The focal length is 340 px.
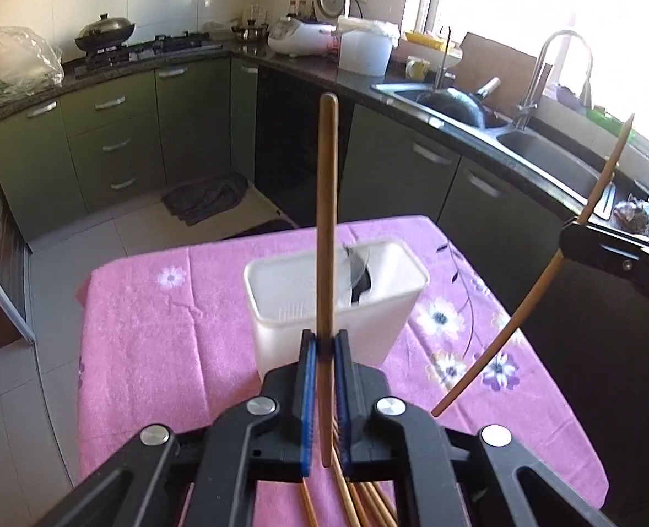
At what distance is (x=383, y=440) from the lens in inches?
2.85

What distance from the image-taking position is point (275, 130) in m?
1.39

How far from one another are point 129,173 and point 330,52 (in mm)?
1145

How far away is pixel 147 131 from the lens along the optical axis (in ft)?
4.61

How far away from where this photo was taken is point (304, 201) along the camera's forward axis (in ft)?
4.74

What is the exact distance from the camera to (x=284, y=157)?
142.5 cm

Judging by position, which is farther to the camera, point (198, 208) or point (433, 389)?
point (198, 208)

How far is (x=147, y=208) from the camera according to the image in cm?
166.1

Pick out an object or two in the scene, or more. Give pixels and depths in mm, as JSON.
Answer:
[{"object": "pink floral cloth", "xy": [172, 338], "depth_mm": 374}, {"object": "dark utensil", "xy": [358, 277], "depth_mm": 284}, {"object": "white rectangular holder", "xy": [382, 316], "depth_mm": 271}]

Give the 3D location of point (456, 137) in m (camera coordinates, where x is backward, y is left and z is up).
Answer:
(-0.760, -0.330, 0.312)

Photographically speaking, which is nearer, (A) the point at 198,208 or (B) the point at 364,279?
(B) the point at 364,279

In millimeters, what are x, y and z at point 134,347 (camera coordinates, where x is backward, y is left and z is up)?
(-354, 229, -103)

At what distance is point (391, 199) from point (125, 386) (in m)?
0.91

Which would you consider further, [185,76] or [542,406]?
[185,76]

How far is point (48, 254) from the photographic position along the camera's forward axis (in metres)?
1.31

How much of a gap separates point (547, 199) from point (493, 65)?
29.10 inches

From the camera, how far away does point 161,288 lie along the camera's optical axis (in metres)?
0.42

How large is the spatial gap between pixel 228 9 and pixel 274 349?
2262 mm
